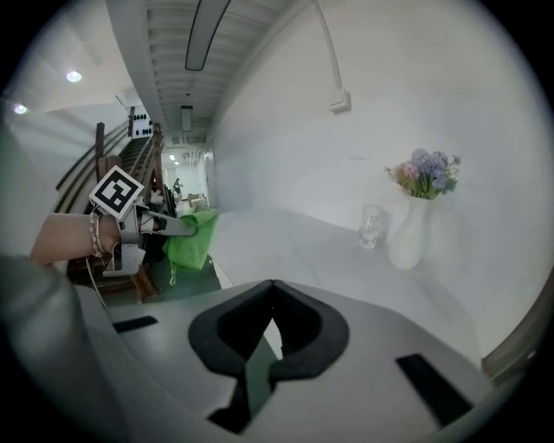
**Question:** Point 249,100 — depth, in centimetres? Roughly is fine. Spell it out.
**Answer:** One hundred seven centimetres.

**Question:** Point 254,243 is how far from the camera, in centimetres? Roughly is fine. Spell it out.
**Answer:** Forty-eight centimetres.

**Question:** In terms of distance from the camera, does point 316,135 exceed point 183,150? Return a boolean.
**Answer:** False

